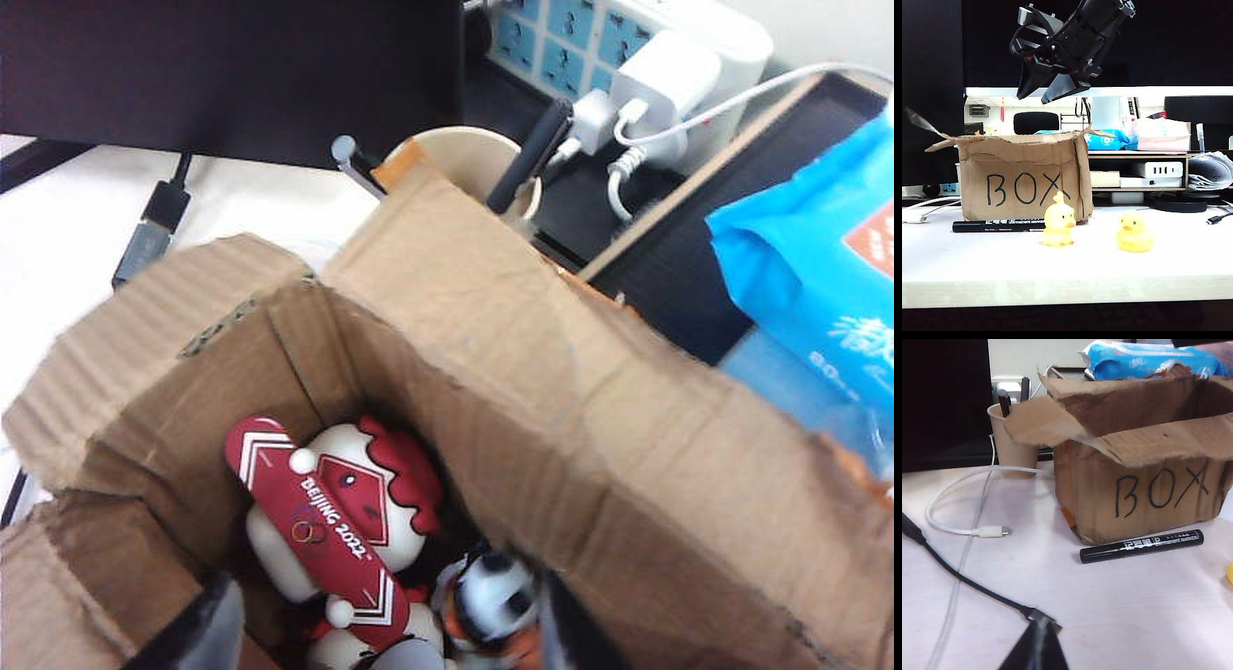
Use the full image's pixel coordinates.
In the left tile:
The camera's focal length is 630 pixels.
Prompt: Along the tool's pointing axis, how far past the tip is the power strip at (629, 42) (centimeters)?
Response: Roughly 32.6 cm.

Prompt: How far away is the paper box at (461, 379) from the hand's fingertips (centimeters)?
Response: Approximately 9.6 cm.

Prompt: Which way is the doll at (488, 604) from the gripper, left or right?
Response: Right, as far as I can tell.

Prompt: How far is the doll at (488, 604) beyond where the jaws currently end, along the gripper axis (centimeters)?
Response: It's 6.6 cm.

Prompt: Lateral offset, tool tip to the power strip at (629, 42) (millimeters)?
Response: Something like 99 mm right.

